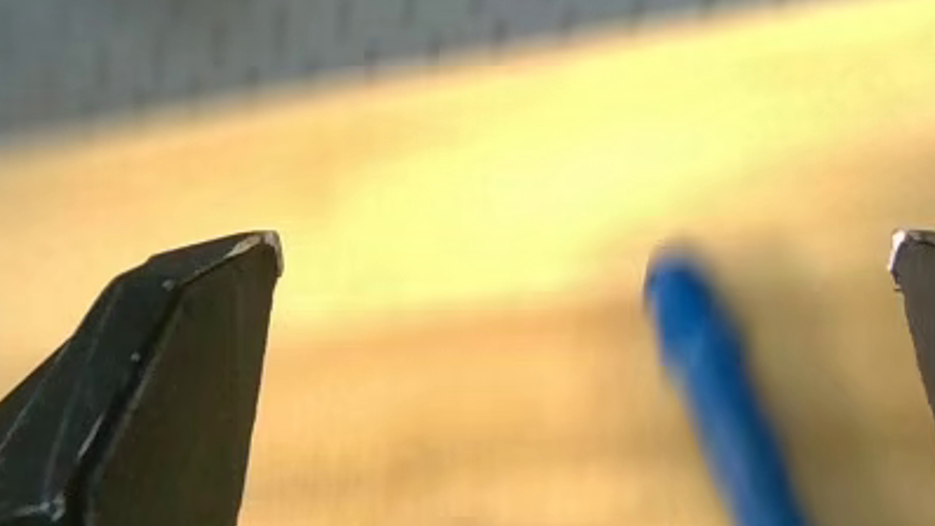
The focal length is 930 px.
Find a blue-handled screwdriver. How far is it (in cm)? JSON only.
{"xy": [705, 355], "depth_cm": 22.7}
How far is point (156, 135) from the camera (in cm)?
36.8
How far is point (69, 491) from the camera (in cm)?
6.1
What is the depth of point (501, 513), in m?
0.242
